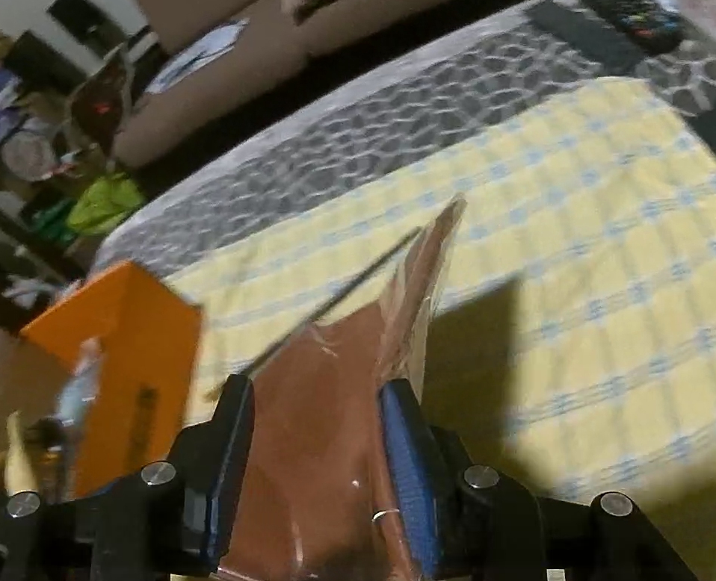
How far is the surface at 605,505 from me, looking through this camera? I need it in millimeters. 70 millimeters
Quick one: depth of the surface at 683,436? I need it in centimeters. 17.0 centimeters
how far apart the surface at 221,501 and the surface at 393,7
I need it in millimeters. 933 millimeters
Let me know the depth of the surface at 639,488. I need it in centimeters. 17.1 centimeters
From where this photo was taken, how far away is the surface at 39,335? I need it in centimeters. 43.1 centimeters
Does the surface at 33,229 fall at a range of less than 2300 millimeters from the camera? yes
